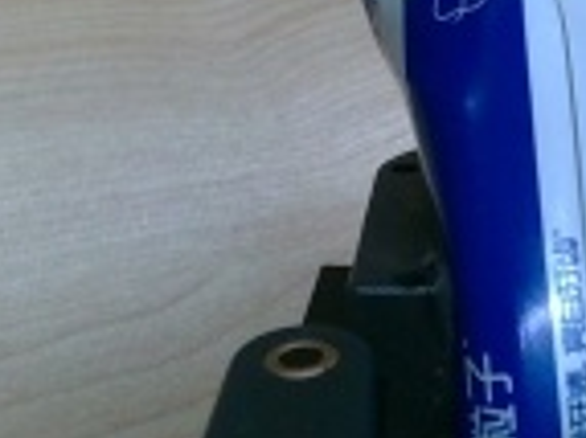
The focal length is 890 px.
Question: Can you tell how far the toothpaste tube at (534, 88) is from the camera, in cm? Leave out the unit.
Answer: 7.5

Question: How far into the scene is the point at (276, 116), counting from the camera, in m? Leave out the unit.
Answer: 0.186

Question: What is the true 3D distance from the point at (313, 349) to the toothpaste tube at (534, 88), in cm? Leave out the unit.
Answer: 2.9

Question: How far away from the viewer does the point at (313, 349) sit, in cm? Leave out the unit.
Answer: 7.5

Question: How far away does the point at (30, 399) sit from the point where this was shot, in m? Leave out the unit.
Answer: 0.167

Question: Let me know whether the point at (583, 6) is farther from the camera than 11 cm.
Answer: no

